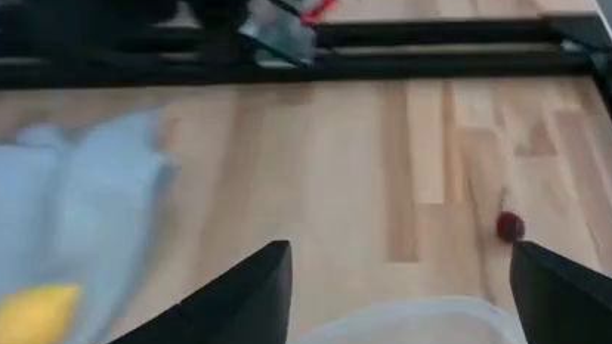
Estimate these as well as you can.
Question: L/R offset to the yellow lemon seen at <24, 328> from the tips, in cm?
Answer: Left 22.6 cm

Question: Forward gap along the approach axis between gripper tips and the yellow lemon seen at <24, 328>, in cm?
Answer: 15.1 cm

